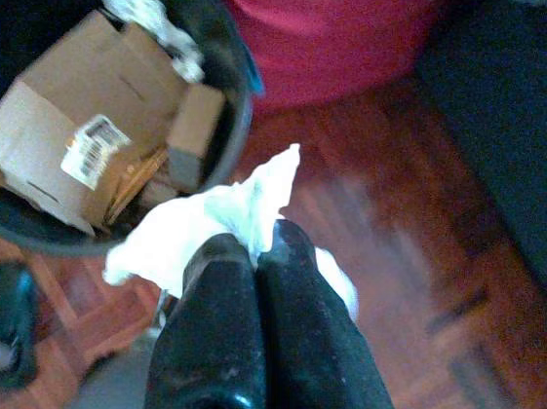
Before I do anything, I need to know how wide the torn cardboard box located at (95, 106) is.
219 mm
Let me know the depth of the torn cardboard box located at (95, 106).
480 mm
